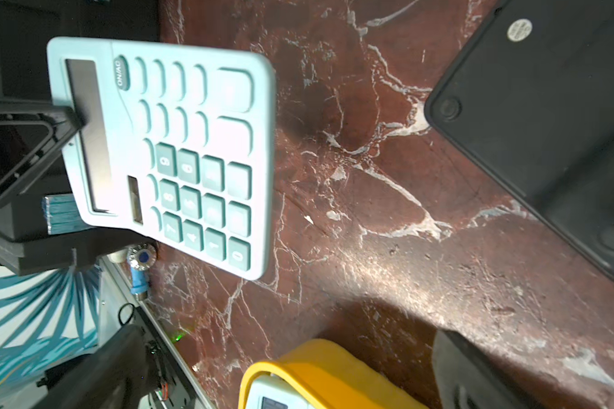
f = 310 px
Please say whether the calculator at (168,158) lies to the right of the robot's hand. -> no
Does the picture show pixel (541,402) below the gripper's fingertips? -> yes
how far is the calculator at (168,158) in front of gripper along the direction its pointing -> ~98 mm
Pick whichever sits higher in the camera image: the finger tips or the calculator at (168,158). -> the calculator at (168,158)
